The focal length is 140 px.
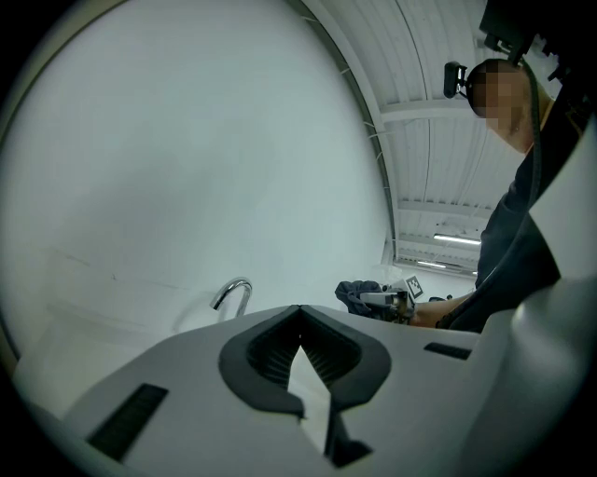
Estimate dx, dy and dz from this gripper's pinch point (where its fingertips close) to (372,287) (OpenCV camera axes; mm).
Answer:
(167, 63, 190)

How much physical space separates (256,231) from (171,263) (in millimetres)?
272

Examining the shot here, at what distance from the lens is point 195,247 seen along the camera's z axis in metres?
0.327

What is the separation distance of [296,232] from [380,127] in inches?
65.58

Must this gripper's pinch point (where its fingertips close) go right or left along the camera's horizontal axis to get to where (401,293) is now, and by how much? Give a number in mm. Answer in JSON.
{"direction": "right", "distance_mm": 234}

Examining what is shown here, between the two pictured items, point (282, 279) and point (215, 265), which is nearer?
point (215, 265)

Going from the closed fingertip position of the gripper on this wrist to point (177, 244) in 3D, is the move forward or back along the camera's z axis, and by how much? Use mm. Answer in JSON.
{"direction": "forward", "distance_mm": 181}

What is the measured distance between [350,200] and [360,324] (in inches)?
44.54

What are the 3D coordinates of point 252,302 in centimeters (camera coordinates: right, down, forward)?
(-17.2, 23.9, 48.2)

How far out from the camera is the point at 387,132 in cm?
124.7

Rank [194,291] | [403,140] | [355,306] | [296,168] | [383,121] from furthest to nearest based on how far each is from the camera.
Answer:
[403,140] → [383,121] → [296,168] → [194,291] → [355,306]

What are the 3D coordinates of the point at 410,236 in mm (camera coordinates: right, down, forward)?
(3685, -69, 3904)

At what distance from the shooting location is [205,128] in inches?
11.36

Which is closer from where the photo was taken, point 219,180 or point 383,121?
point 219,180

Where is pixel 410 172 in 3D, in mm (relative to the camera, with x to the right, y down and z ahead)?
(1856, -1087, 1836)

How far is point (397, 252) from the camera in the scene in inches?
208.74

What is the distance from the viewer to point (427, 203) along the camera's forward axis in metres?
2.237

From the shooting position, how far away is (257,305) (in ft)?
1.647

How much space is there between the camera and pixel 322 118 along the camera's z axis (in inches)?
27.28

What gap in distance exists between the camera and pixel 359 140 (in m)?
1.189

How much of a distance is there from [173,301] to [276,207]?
45.3cm

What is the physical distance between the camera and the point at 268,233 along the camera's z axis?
20.11 inches

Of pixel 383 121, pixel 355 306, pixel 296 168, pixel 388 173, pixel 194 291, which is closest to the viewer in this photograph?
pixel 355 306

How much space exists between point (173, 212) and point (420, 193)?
3339 mm

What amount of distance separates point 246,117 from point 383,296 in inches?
25.88

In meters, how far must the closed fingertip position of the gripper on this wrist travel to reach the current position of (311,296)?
0.733

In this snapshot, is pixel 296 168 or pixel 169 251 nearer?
pixel 169 251
